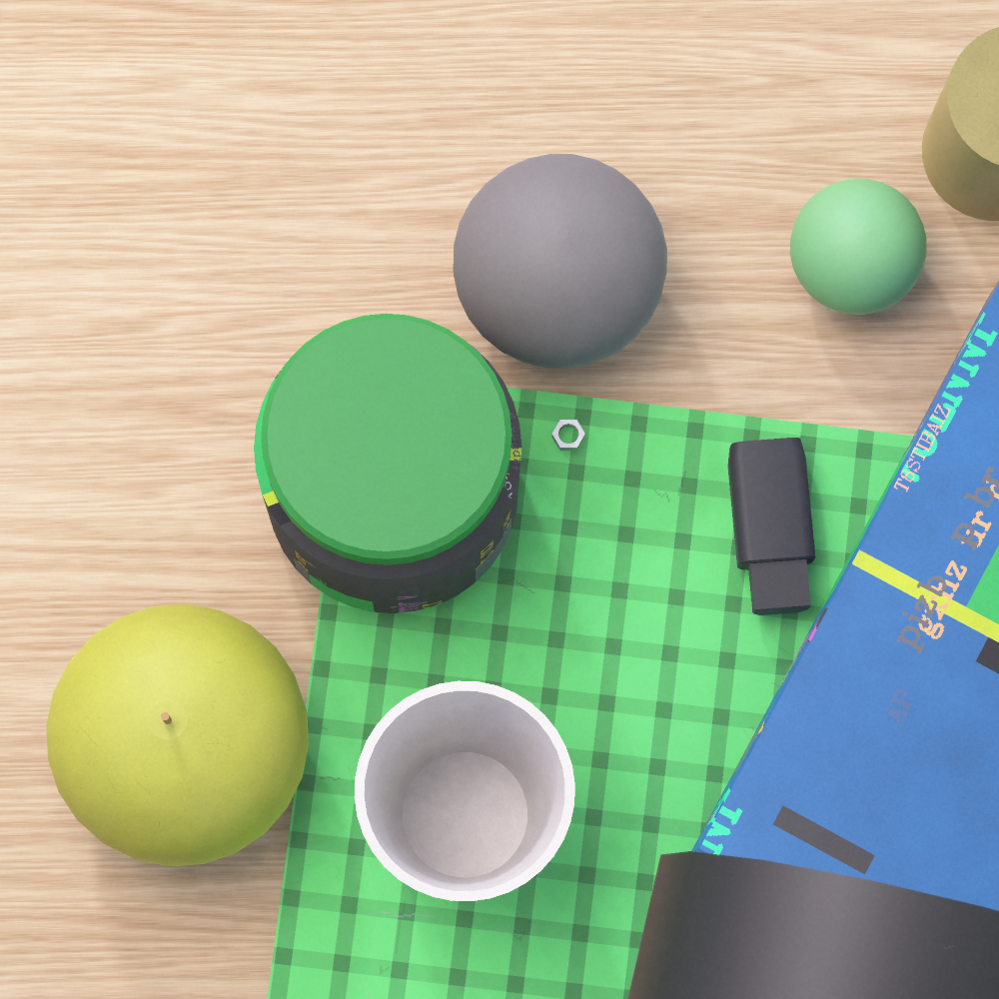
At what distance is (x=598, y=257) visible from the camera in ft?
3.55

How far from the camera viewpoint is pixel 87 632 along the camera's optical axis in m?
1.13

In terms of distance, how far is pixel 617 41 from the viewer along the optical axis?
3.828 ft

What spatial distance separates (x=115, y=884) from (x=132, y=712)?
0.09 m

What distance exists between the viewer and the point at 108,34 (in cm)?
116.5

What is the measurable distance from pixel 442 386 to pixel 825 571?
0.17 m

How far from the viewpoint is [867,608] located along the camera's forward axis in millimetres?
1069

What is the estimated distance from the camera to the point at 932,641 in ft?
3.50

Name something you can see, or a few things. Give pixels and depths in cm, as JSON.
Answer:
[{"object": "plug", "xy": [772, 521], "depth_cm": 111.7}, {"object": "nut", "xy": [563, 425], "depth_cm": 113.4}]

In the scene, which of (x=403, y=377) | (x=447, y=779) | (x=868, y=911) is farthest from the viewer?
(x=447, y=779)

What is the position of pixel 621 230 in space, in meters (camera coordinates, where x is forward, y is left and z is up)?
(1.087, -0.039, 0.087)

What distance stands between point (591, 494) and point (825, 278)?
10.6 centimetres

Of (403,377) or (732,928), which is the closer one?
(732,928)

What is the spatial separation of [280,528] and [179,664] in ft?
0.18

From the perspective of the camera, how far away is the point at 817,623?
1.07m

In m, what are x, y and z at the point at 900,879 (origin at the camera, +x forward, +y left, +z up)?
(1.053, -0.125, -0.118)

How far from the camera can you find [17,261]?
3.774 feet

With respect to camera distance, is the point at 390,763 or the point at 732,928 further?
the point at 390,763
